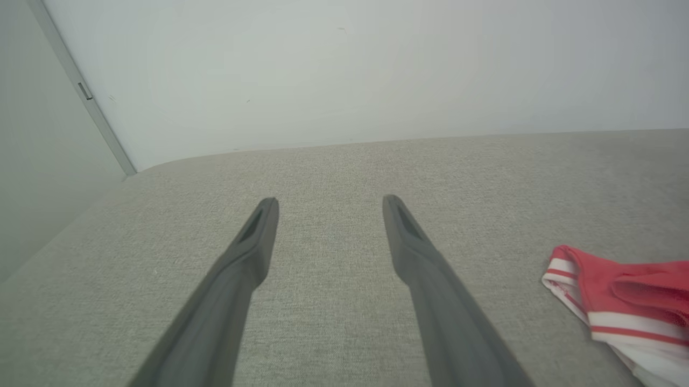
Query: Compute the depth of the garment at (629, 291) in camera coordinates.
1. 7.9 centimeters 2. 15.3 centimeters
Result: 2
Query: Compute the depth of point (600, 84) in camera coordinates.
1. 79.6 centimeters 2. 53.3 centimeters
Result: 2
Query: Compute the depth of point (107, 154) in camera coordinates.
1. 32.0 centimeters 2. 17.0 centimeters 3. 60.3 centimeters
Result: 3
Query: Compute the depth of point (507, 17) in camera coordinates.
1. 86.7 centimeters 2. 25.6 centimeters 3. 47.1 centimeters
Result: 3
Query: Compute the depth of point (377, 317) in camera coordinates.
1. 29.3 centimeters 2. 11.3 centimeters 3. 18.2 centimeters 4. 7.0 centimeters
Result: 3
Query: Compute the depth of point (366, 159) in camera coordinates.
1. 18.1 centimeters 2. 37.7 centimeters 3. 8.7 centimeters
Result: 2
